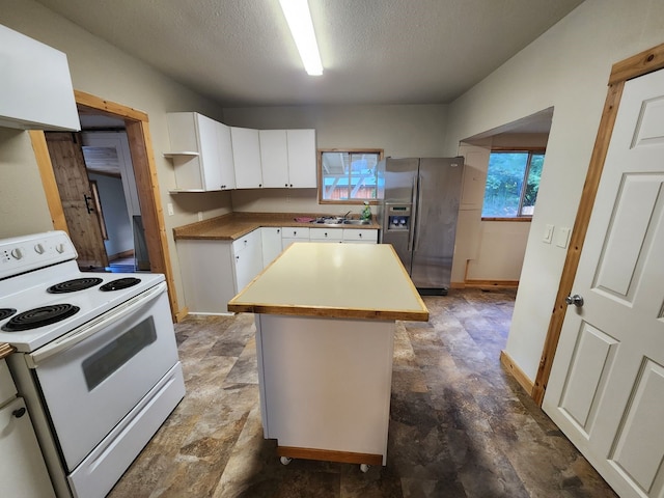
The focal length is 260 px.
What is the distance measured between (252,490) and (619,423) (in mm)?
1829

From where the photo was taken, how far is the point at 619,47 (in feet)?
4.19

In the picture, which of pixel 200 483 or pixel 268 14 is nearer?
pixel 200 483

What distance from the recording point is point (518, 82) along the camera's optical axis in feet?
6.86

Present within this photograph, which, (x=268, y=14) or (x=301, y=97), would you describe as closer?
(x=268, y=14)

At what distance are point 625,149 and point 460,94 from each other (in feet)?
8.29

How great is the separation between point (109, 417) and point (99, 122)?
411 centimetres

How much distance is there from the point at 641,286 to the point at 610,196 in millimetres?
454

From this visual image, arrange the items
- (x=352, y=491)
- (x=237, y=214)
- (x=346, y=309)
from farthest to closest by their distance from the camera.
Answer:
(x=237, y=214)
(x=352, y=491)
(x=346, y=309)

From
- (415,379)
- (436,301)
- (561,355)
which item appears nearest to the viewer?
(561,355)

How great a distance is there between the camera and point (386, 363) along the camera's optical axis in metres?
1.26

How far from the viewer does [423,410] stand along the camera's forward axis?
69.4 inches

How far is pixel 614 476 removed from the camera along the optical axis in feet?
4.17

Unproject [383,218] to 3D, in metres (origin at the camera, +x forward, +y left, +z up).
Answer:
(3.47, -0.69, 0.41)

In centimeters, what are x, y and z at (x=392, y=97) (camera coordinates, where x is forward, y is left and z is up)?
(339, -80, 200)

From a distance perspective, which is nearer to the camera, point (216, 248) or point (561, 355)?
point (561, 355)

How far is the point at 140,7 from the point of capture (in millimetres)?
1591

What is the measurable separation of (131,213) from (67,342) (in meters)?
3.74

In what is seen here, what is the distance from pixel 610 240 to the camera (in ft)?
4.25

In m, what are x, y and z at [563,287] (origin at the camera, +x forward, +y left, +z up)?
(1.59, -1.43, -0.24)

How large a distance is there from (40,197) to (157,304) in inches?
37.6

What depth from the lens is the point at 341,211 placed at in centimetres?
421

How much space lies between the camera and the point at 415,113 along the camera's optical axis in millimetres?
3779
